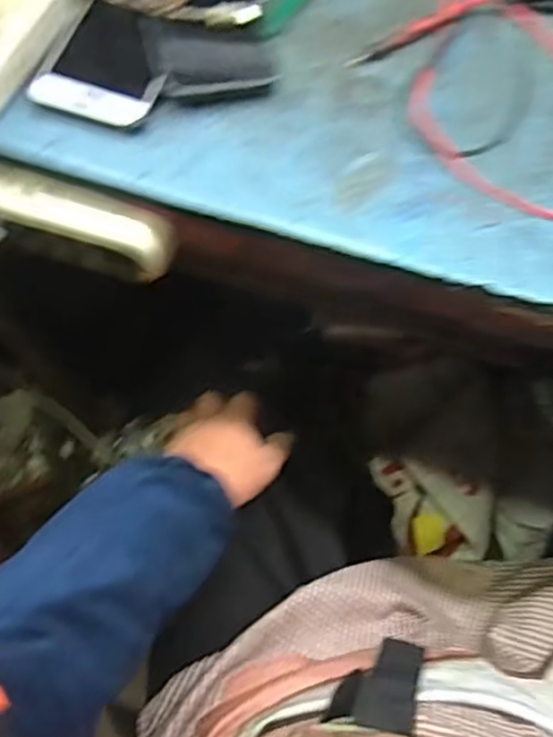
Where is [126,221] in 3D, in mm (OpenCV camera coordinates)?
(-99, -97, 472)

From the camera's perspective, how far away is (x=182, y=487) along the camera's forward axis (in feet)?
1.592

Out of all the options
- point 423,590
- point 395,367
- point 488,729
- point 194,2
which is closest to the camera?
point 488,729

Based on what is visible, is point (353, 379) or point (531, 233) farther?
point (353, 379)

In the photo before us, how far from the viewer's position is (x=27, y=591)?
37.4 cm

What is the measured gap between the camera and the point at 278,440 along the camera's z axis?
61.3 cm

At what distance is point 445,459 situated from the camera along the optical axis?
1.091m

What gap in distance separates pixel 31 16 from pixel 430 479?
853mm

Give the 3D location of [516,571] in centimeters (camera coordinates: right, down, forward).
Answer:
(24.0, 20.3, 68.2)

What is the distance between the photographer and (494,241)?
44.0cm

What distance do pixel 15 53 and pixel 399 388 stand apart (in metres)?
0.777

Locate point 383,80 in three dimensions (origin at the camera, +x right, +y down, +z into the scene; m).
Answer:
(0.075, -0.200, 0.492)

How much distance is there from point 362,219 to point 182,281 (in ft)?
2.330

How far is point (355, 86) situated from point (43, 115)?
209 millimetres

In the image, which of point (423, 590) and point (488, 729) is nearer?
point (488, 729)

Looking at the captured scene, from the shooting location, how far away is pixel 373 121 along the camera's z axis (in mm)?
477

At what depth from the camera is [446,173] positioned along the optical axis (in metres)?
0.460

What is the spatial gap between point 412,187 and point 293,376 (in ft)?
2.332

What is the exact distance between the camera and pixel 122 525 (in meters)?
0.432

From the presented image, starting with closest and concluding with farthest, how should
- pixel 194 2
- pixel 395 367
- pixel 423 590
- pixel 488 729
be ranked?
pixel 488 729
pixel 194 2
pixel 423 590
pixel 395 367

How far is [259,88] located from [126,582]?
331 mm

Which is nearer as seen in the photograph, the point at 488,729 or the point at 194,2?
the point at 488,729

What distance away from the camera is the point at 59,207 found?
474 millimetres
